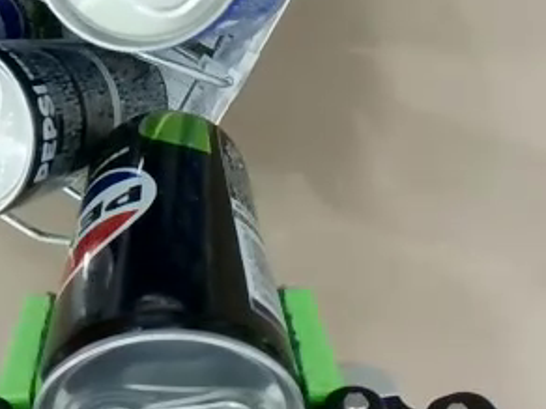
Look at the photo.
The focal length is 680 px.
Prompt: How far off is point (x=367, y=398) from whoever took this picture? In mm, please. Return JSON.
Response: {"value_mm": 112}

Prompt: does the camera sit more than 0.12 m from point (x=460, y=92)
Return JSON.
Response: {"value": true}

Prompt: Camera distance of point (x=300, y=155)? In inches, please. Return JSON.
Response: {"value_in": 11.7}

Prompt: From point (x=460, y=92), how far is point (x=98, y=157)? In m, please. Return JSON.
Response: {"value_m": 0.168}

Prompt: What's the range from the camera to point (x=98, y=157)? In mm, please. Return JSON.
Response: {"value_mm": 183}

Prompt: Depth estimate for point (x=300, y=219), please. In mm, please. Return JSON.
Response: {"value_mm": 305}

